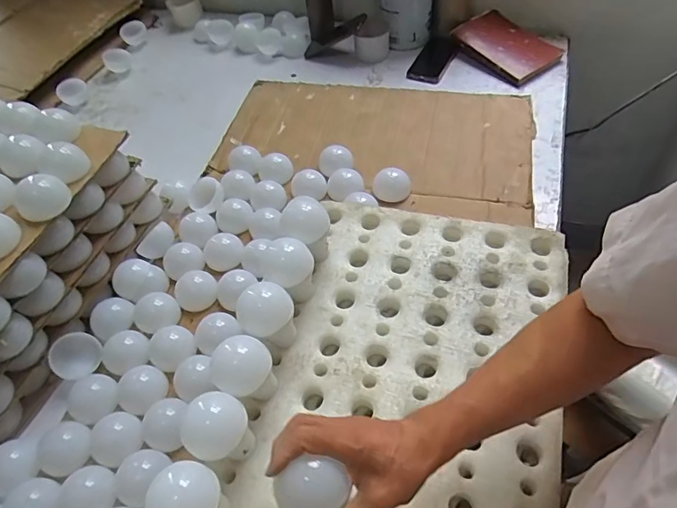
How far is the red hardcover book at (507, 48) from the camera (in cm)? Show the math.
Endpoints: (462, 22), (545, 71)
True size ≈ 21.2 cm
Size in pixels = √((545 - 462)² + (71 - 22)²) = 96 px
Focal length ≈ 480 px
Distance = focal length × true size / size in pixels = 480 × 21.2 / 96 = 106.0 cm
